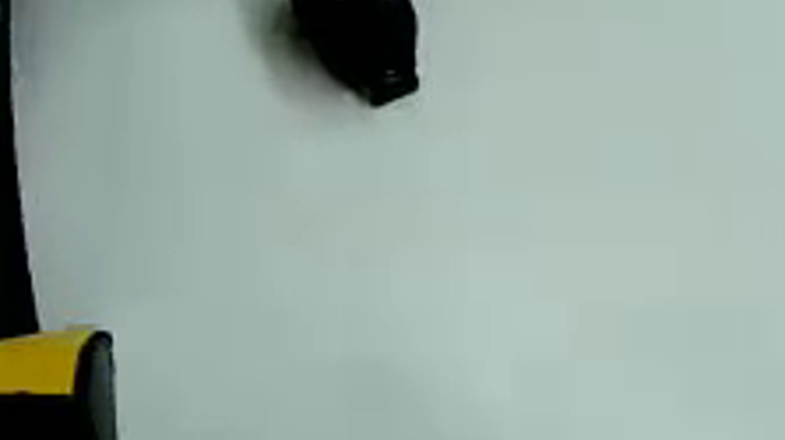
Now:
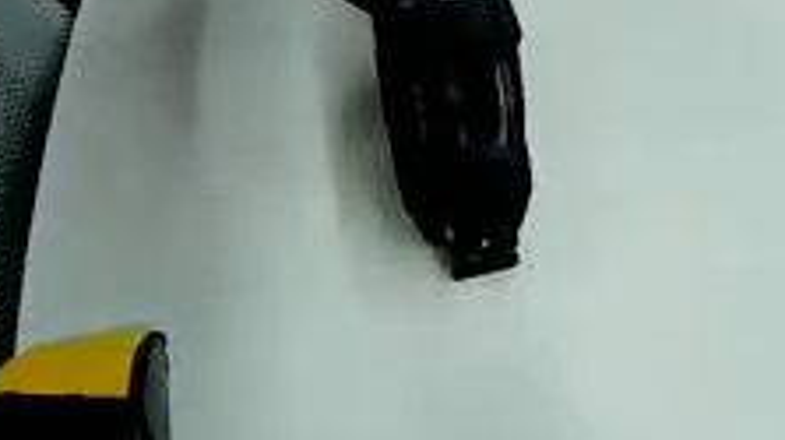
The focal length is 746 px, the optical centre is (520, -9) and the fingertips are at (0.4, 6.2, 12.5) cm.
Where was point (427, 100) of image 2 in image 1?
out of view
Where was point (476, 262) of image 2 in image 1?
[387, 87]
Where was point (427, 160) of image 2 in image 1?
[339, 17]
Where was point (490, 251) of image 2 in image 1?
[396, 78]
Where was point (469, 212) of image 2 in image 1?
[375, 53]
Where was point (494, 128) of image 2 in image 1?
out of view
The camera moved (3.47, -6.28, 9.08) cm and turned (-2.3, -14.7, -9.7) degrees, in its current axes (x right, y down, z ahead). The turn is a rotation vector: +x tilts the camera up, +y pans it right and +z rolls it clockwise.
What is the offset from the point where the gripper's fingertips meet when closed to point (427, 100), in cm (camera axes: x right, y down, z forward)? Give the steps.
In image 1: out of view, so can't triangulate
Depth by eye ≈ 22.4 cm
Right of the camera = (x − centre x) × depth / focal length = (427 − 520) × 22.4 / 746 = -2.8 cm
Down from the camera = (y − centre y) × depth / focal length = (100 − (-9)) × 22.4 / 746 = 3.3 cm
Offset = (right, down, depth) − fingertips = (-2.8, 3.3, 22.4) − (0.4, 6.2, 12.5) = (-3.2, -2.9, 9.9) cm
If I closed now, would that point be between the fingertips? no
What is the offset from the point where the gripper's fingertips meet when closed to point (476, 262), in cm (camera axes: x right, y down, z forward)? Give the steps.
In image 1: (387, 87)
Lens distortion: small
Without the rotation = (387, 87) rotated by (2.3, 14.7, 9.7) degrees = (568, 48)
Disparity in y = 48 − 262 = -214 px
Pixels from centre = 48 − (-9) = 57 px
Depth = (focal length × move down − pixels from centre × move ahead) / disparity = (746 × (-6.28) − 57 × 9.08) / (-214) = (-4684.88 − 517.56) / (-214) = -5202.44 / (-214) = 24.3 cm
Right of the camera ≈ -1.5 cm
Down from the camera ≈ 9.3 cm
Offset = (right, down, depth) − fingertips = (-1.5, 9.3, 24.3) − (0.4, 6.2, 12.5) = (-1.9, 3.1, 11.8) cm
If I closed now, would that point be between the fingertips? no
